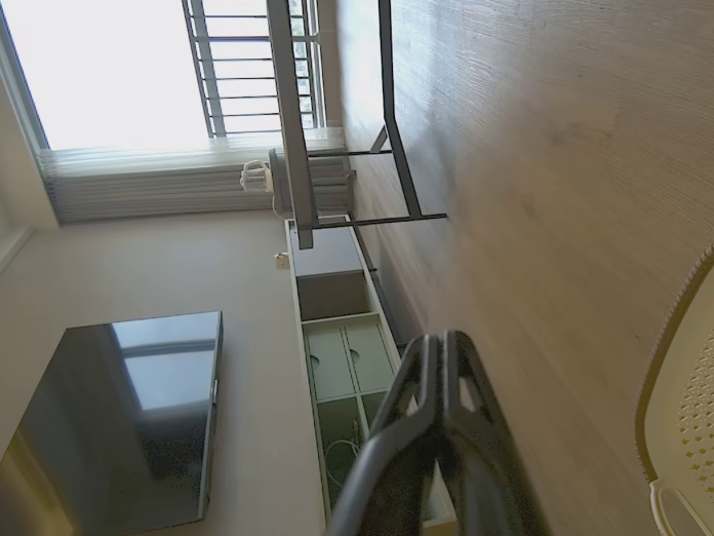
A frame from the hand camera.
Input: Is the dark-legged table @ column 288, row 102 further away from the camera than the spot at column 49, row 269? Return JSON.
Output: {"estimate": false}
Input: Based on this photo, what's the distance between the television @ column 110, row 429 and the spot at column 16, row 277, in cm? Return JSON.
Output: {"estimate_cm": 158.1}
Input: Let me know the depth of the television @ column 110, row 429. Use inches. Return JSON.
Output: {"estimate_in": 80.5}
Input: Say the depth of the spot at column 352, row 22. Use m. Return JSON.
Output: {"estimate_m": 2.765}
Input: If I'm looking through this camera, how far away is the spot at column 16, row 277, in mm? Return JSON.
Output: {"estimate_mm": 3147}
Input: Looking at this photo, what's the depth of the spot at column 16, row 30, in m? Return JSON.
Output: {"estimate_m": 3.248}
